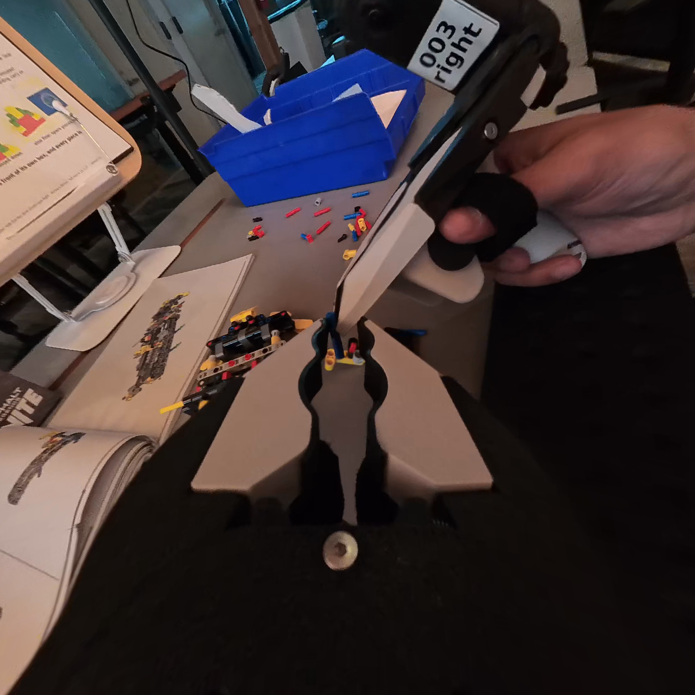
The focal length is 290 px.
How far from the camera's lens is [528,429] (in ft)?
0.489

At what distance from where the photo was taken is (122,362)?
352 millimetres

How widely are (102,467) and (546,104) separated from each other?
37.7cm

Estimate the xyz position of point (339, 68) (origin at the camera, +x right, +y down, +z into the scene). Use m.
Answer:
(-0.012, -0.445, 0.465)

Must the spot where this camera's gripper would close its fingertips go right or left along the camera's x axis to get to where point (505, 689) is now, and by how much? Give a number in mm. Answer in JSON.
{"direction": "right", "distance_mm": 20}

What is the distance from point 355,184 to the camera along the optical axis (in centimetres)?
41.4

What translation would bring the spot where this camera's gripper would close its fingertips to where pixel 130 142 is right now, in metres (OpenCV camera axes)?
(-0.312, -0.281, 0.267)

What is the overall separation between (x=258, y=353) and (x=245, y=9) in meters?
4.725

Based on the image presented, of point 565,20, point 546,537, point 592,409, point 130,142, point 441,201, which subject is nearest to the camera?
point 546,537

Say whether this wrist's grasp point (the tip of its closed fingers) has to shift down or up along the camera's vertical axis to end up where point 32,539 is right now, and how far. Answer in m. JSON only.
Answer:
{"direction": "down", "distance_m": 0.156}

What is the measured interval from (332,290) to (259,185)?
286 mm

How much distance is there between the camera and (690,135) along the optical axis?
12.4 cm

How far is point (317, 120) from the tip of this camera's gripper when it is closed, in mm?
327

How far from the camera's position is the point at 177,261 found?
1.583ft

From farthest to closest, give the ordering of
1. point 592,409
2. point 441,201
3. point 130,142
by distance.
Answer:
point 130,142
point 592,409
point 441,201

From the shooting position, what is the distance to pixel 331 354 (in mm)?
230

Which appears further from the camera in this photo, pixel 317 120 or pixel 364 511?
pixel 317 120

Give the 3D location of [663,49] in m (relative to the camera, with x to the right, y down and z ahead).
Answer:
(0.695, -0.656, 0.641)

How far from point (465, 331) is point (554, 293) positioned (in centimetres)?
5.9

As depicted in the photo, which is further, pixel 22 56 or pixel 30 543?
pixel 22 56

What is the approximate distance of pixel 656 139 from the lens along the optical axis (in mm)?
123

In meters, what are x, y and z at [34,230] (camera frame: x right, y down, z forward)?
(-0.352, -0.132, 0.328)

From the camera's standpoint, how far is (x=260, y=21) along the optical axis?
10.431 ft

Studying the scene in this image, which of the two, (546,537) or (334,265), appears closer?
(546,537)

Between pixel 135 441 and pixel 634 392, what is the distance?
0.335 m

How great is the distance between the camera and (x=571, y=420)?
14.4 centimetres

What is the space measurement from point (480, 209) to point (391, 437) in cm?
10.6
